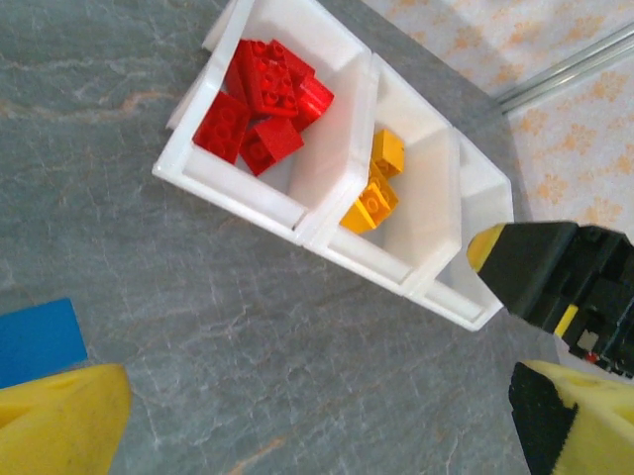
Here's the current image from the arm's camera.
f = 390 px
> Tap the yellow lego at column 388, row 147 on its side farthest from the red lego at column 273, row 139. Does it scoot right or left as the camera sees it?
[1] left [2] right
1
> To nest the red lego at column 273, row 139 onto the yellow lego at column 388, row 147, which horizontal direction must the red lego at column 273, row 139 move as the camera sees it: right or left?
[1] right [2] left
1
